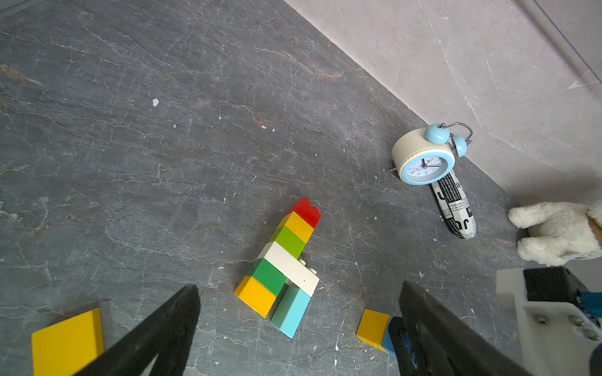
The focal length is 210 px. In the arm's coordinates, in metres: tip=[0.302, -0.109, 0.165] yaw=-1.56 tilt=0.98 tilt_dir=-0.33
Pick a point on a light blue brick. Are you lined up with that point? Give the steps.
Light blue brick: pixel (291, 308)
Going straight down, the gripper lands at: (240, 290)
Offset right in the picture ≈ 0.051 m
Offset up in the picture ≈ -0.016 m
Picture right, in the arm's axes = (cos(yaw), sin(yaw)) = (cos(-1.56), sin(-1.56)) = (0.011, -1.000)
Picture up, in the arm's axes = (-sin(yaw), cos(yaw)) = (1.000, 0.011)
Move = offset right × picture right + offset up × picture up = 0.051 × (0.011, -1.000) + (-0.016) × (1.000, 0.011) = (-0.015, -0.051) m
Goal = tip + move = (0.302, -0.109) + (-0.015, -0.051) = (0.287, -0.160) m
Length of the move = √((-0.015)² + (-0.051)²) = 0.053 m
Lined up (within 0.02 m)? 0.053 ≥ 0.02, so no
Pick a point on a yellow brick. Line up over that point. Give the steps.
Yellow brick: pixel (251, 293)
Going straight down, the gripper lands at: (240, 290)
Offset right in the picture ≈ 0.010 m
Offset up in the picture ≈ -0.002 m
Picture right, in the arm's axes = (cos(yaw), sin(yaw)) = (cos(-1.56), sin(-1.56)) = (0.011, -1.000)
Picture up, in the arm's axes = (-sin(yaw), cos(yaw)) = (1.000, 0.011)
Move = offset right × picture right + offset up × picture up = 0.010 × (0.011, -1.000) + (-0.002) × (1.000, 0.011) = (-0.002, -0.010) m
Goal = tip + move = (0.302, -0.109) + (-0.002, -0.010) = (0.300, -0.119) m
Length of the move = √((-0.002)² + (-0.010)²) = 0.010 m
Lined up before moving (within 0.02 m)? 0.010 < 0.02, so yes
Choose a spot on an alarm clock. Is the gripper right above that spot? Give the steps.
Alarm clock: pixel (423, 150)
Going straight down, the gripper lands at: (240, 290)
Offset right in the picture ≈ 0.241 m
Offset up in the picture ≈ 0.175 m
Picture right, in the arm's axes = (cos(yaw), sin(yaw)) = (cos(-1.56), sin(-1.56)) = (0.011, -1.000)
Picture up, in the arm's axes = (-sin(yaw), cos(yaw)) = (1.000, 0.011)
Move = offset right × picture right + offset up × picture up = 0.241 × (0.011, -1.000) + 0.175 × (1.000, 0.011) = (0.178, -0.239) m
Goal = tip + move = (0.302, -0.109) + (0.178, -0.239) = (0.480, -0.348) m
Length of the move = √(0.178² + (-0.239)²) = 0.298 m
Lined up (within 0.02 m)? 0.298 ≥ 0.02, so no
